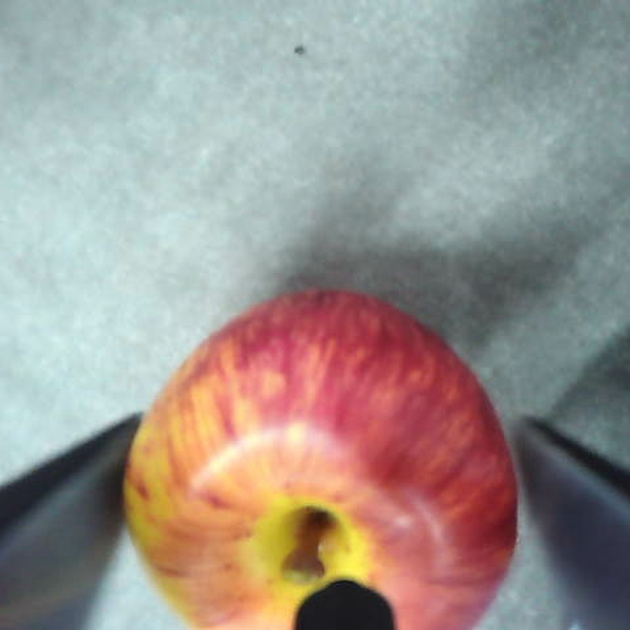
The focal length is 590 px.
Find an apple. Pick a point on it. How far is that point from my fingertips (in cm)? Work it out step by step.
Where the fingertips would meet: at (335, 427), depth ≈ 13.4 cm
Apple: at (319, 460), depth ≈ 8.9 cm
Ahead = object depth - fingertip depth = 8.9 - 13.4 = -4.5 cm
Right of the fingertips ≈ -0.2 cm
Down from the fingertips ≈ -0.4 cm
Distance = √(ahead² + right² + down²) = √((-4.5)² + (-0.2)² + (-0.4)²) = 4.5 cm
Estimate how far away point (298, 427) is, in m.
0.089
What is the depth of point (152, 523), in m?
0.097
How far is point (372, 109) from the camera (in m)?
0.141
